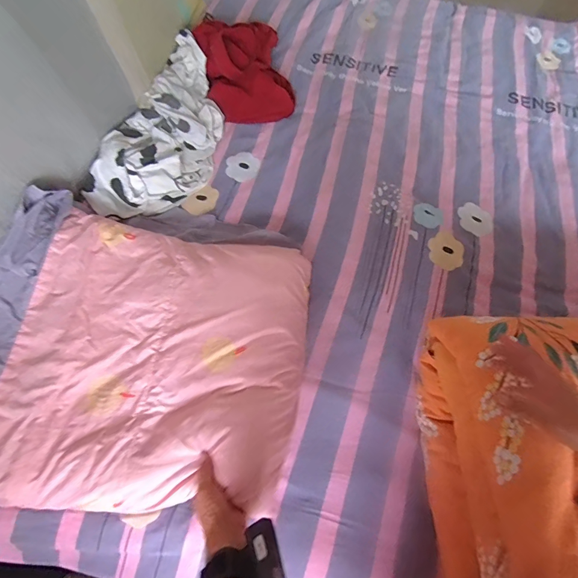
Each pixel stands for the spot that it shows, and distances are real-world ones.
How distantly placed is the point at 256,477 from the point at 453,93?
1.073 meters

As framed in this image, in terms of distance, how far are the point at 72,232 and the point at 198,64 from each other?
51.3cm

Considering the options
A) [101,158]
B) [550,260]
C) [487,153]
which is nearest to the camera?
[101,158]

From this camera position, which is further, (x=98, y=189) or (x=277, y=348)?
(x=98, y=189)

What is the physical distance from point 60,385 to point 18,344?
0.094 m

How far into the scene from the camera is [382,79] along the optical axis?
1003 millimetres

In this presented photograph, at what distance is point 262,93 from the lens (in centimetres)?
87.6

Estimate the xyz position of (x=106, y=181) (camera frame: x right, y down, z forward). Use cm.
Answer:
(-37.3, -22.0, 72.1)

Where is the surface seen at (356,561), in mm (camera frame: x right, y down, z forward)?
(106, 432, 557)

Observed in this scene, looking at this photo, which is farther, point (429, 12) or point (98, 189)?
point (429, 12)

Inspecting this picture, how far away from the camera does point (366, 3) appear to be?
3.559ft

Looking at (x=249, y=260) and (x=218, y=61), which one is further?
(x=218, y=61)

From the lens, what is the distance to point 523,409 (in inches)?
15.07

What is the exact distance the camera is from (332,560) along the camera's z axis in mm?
550

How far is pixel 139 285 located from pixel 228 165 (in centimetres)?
37.5

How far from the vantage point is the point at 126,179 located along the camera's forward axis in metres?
0.728

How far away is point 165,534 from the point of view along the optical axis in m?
0.558

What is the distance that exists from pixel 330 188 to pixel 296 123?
9.35 inches

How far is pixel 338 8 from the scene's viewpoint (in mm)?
1095

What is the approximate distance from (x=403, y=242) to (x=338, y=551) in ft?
1.956

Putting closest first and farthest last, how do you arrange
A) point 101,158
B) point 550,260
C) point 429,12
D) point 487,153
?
point 101,158 → point 550,260 → point 487,153 → point 429,12

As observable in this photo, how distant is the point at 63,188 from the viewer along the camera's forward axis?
2.120ft

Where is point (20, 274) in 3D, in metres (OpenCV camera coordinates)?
(-0.437, -0.024, 0.573)
